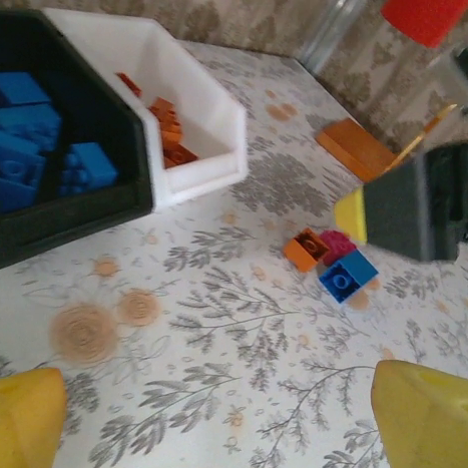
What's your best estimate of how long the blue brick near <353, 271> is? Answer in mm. I'd guess 47mm.
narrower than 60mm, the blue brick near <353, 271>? Yes.
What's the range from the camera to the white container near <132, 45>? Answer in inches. 15.1in.
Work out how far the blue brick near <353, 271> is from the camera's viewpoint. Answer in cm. Close to 35.6cm.
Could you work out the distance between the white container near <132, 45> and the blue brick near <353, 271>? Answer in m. Estimated: 0.305m.
